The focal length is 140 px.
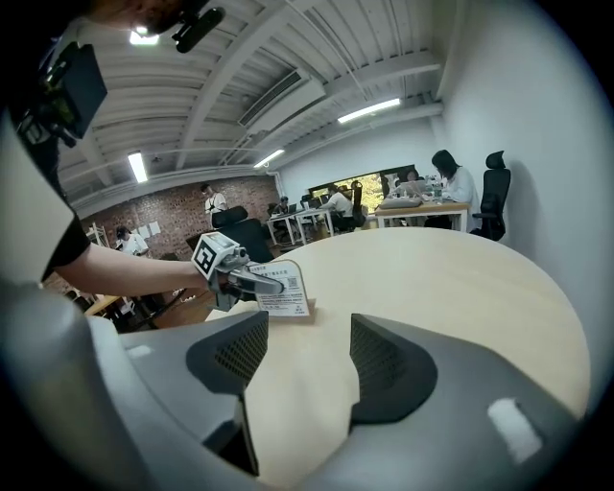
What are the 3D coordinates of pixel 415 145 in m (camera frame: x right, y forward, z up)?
(2.593, 2.619, 2.368)

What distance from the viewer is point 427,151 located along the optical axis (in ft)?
8.317

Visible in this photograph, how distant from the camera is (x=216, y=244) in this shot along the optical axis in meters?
0.248

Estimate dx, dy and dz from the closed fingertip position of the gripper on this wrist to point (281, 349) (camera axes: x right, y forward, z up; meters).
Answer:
(-0.041, 0.119, -0.138)

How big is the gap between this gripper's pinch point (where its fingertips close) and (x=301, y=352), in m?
0.170

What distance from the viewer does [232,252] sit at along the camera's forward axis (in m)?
0.281

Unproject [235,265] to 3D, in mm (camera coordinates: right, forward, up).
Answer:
(-142, 265, -42)

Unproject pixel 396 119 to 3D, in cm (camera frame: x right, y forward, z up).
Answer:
(184.4, 218.8, 259.0)

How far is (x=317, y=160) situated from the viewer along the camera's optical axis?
419.9cm

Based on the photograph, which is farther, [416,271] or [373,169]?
[373,169]

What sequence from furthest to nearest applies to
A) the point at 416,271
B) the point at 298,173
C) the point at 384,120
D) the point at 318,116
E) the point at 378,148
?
the point at 298,173 > the point at 378,148 > the point at 318,116 > the point at 384,120 > the point at 416,271

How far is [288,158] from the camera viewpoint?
158.51 inches

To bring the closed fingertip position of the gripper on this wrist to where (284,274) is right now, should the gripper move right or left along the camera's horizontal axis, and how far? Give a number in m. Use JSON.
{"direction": "left", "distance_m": 0.036}

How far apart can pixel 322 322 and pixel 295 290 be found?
9.0cm

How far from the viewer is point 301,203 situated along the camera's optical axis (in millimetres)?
4732

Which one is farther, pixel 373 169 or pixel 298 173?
pixel 298 173

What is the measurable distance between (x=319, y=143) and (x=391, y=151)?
1860mm

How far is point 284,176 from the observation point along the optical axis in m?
5.122

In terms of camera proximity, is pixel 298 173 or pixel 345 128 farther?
pixel 298 173

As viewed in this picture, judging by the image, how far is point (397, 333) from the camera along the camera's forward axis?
0.214 feet

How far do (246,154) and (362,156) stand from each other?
3141mm

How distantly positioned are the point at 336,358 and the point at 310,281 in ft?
0.823

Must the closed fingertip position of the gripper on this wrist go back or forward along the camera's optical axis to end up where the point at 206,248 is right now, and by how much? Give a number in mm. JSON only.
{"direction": "forward", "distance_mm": 133}

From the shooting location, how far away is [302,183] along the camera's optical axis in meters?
4.887

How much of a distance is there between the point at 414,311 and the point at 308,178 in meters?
5.027

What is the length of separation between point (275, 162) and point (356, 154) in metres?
2.502

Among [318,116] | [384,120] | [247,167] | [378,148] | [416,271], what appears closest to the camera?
[416,271]
